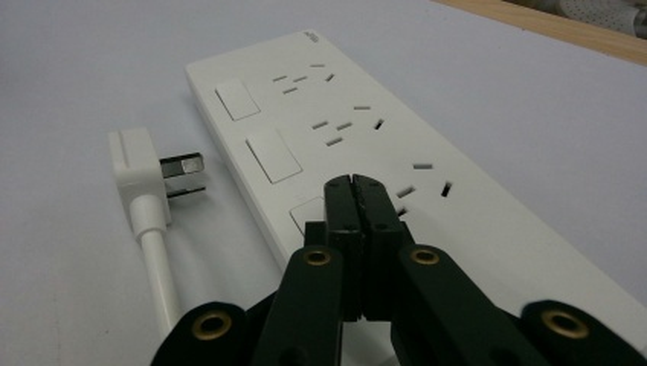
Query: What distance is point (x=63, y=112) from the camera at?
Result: 20.3 cm
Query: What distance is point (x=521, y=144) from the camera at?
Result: 17.5 cm
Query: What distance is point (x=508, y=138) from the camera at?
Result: 17.8 cm
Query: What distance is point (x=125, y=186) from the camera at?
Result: 12.1 cm
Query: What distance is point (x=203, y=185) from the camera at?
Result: 16.1 cm
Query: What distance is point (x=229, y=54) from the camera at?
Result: 19.4 cm
